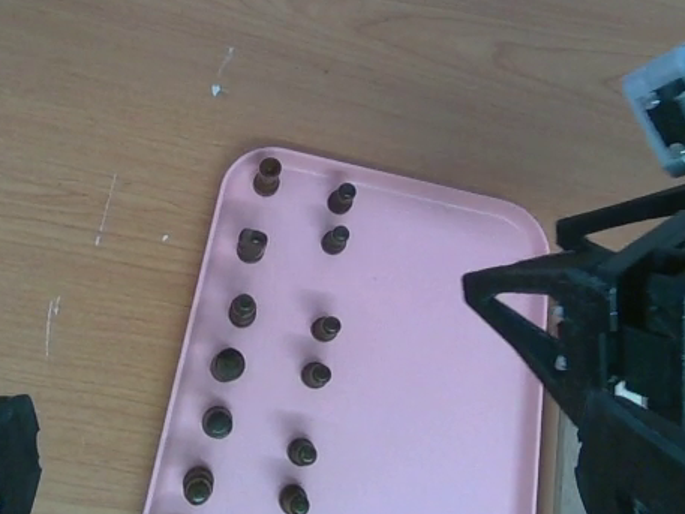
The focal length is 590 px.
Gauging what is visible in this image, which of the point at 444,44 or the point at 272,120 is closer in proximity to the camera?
the point at 272,120

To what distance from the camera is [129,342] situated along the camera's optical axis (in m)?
0.34

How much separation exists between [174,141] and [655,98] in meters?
0.28

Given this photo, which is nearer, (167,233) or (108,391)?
(108,391)

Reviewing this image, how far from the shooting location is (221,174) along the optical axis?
1.223 feet

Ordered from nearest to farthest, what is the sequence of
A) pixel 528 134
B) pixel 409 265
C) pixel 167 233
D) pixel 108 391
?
1. pixel 108 391
2. pixel 167 233
3. pixel 409 265
4. pixel 528 134

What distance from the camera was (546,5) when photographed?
1.519 ft

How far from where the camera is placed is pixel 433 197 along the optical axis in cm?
39.6

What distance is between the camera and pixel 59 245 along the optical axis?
34.0 centimetres

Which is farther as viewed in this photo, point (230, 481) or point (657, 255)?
point (230, 481)

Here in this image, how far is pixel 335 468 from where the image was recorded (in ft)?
1.13

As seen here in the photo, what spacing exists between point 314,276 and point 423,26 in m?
0.21

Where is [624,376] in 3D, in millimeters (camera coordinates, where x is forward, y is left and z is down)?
(206, -95, 40)

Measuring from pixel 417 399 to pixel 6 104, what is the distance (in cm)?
31.6

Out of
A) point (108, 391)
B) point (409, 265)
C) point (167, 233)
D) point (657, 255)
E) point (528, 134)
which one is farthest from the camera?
point (528, 134)

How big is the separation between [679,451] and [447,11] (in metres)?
0.42

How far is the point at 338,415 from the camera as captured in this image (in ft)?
1.16

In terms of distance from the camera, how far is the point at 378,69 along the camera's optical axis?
0.42 metres

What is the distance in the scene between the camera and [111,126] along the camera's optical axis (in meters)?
0.36

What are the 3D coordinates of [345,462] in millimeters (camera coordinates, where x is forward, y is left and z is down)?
(348, -1, 119)

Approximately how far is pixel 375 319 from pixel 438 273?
0.05 m

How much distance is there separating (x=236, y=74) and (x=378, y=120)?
0.10m

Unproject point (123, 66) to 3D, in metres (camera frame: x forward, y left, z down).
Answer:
(0.374, 0.146, -0.127)
